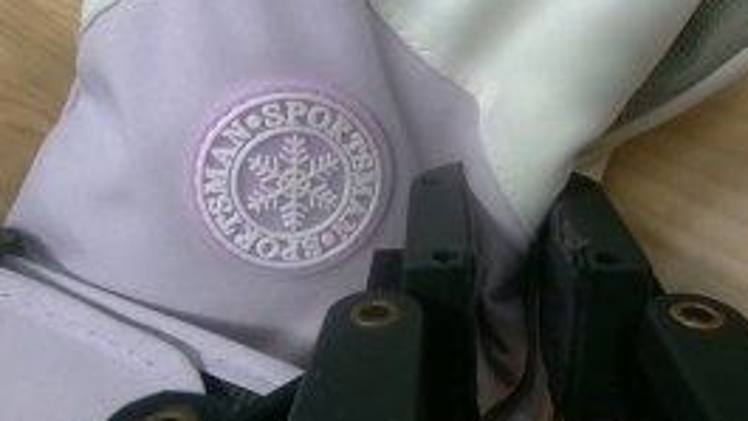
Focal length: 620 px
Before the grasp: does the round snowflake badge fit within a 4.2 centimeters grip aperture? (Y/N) Y
